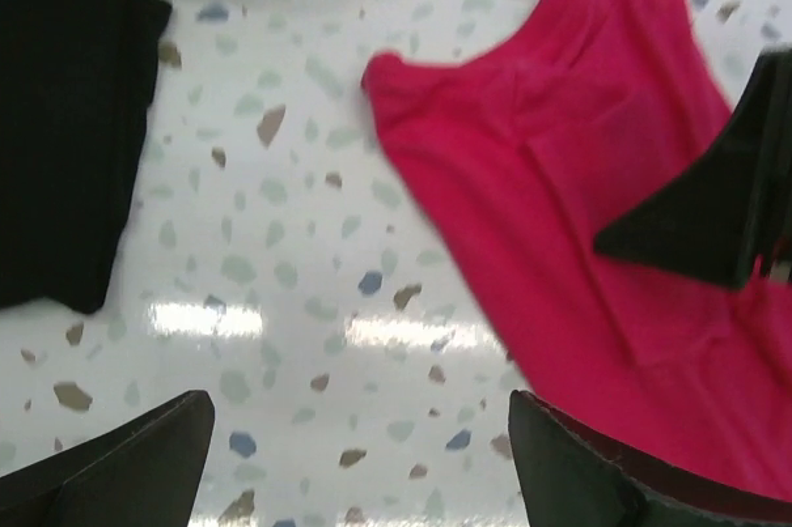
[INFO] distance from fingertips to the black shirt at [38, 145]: 0.235 metres
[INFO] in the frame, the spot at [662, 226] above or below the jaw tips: above
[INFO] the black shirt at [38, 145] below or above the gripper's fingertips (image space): above
